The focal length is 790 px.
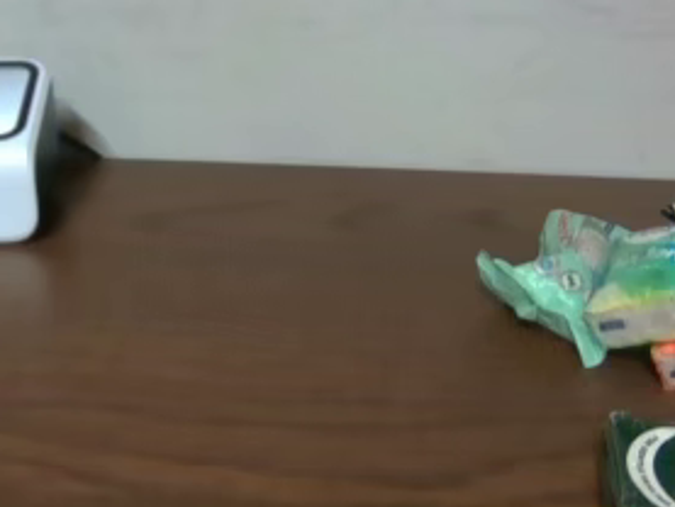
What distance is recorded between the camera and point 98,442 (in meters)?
0.344

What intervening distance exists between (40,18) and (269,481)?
0.406 metres

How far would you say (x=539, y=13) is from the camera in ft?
1.863

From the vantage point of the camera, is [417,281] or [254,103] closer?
[417,281]

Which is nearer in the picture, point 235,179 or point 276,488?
point 276,488

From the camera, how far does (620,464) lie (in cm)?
32.2

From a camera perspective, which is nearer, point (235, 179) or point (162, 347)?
point (162, 347)

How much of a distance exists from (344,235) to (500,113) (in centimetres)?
16.8

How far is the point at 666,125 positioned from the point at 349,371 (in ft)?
1.156

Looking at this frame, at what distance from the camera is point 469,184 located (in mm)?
604

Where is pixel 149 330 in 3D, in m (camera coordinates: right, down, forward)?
(-0.102, 0.042, 0.422)

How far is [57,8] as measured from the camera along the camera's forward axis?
565mm

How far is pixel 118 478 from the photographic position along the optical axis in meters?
0.326

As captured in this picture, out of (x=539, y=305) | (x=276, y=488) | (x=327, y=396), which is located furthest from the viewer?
(x=539, y=305)

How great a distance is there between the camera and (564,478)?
344mm

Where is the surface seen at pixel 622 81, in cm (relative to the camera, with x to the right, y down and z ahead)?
(20.4, -12.4, 59.2)

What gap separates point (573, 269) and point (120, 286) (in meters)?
0.255

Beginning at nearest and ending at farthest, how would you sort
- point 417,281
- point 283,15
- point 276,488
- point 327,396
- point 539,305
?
1. point 276,488
2. point 327,396
3. point 539,305
4. point 417,281
5. point 283,15

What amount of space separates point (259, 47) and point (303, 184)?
0.342ft

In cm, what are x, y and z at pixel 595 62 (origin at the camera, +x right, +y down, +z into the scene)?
(18.3, -13.6, 58.5)

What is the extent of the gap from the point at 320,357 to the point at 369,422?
0.176 ft

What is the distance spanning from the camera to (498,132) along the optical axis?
612mm

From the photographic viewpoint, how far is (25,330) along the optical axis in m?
0.415
